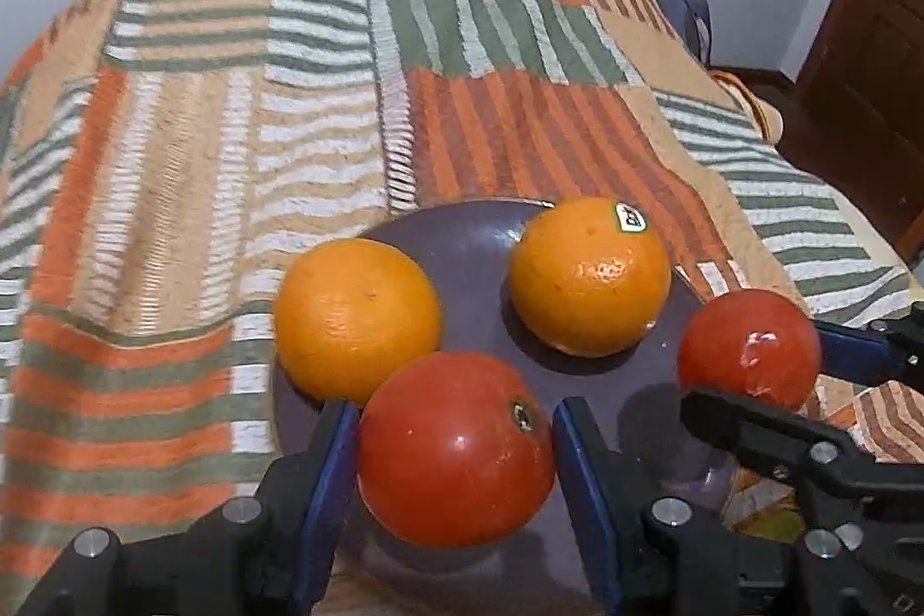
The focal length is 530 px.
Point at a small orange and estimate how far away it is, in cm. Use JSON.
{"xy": [588, 278], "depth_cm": 19.2}
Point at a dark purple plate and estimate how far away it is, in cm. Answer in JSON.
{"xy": [522, 583], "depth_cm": 15.7}
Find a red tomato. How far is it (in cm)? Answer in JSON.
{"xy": [456, 452], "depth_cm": 10.2}
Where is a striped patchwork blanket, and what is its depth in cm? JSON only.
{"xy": [256, 94], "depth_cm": 30.4}
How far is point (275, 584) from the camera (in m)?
0.07
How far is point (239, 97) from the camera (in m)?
0.30
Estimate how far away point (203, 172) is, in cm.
27.5
